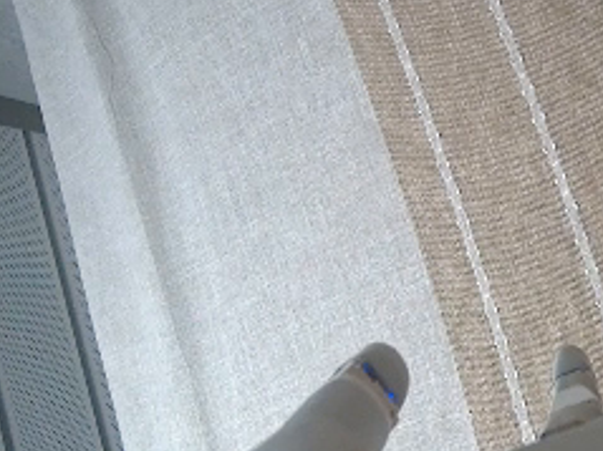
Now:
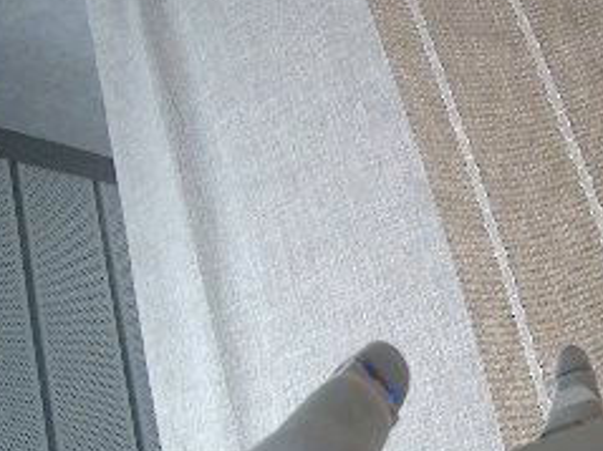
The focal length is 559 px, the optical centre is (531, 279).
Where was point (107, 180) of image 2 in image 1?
[37, 128]
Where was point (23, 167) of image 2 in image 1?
out of view
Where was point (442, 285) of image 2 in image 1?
[396, 229]
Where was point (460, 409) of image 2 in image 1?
[417, 351]
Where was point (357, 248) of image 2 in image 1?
[306, 192]
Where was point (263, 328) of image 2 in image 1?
[212, 278]
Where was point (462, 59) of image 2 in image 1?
out of view
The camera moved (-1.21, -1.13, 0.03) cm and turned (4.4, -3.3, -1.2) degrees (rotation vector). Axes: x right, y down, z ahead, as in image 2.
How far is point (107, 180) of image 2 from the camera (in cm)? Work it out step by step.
In image 1: (37, 128)
Lens distortion: small, but non-square pixels can throw off triangulation
Depth by eye ≈ 142.8 cm
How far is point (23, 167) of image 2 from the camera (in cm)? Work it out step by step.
In image 1: out of view, so can't triangulate
Depth by eye ≈ 126.1 cm
